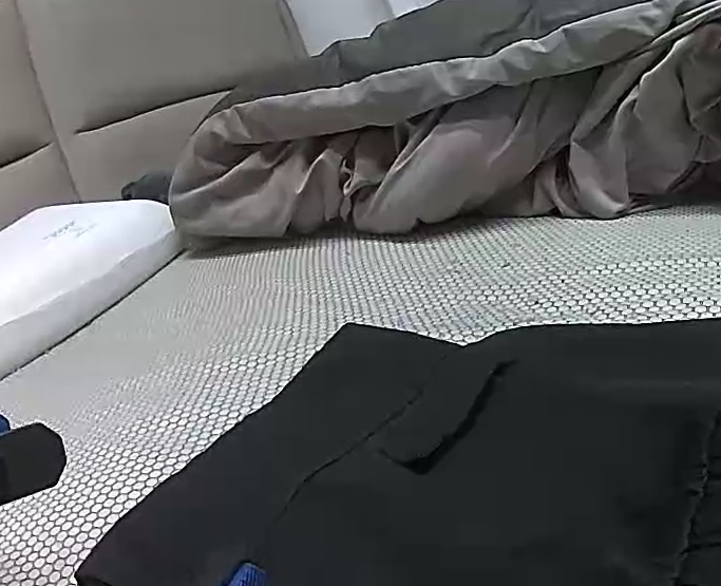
- the depth at the point at (630, 29)?
[A] 1111 mm
[B] 600 mm
- [B]
- Compute the depth of the point at (74, 267) in camera coordinates.
[A] 862 mm
[B] 1663 mm
[C] 6181 mm
[D] 3206 mm
- [A]
- What's the camera-distance offset of the point at (139, 118) beyond the point at (572, 224)?
[A] 437 mm
[B] 206 mm
[C] 1970 mm
[D] 928 mm
- [D]
- Which of the point at (379, 78) and the point at (130, 230) is at the front, depth-wise?
[A] the point at (130, 230)
[B] the point at (379, 78)
- [B]
- What distance is the point at (457, 27) from the camera at?
[A] 711 mm
[B] 332 mm
[C] 1521 mm
- [A]
- Length of the straight line joining the point at (139, 118) and the point at (630, 29)?
[A] 2275 mm
[B] 1357 mm
- [B]
- Tell me how far it is between the point at (379, 78) and the point at (130, 230).
[A] 753 mm
[B] 455 mm
- [B]
